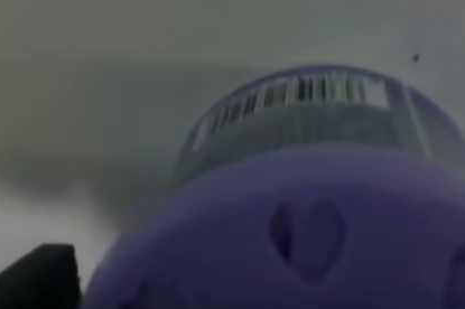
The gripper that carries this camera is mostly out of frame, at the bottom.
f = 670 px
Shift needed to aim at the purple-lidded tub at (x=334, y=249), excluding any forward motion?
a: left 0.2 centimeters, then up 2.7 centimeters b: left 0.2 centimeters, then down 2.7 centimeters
a
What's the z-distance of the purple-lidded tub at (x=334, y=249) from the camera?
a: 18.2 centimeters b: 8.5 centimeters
b
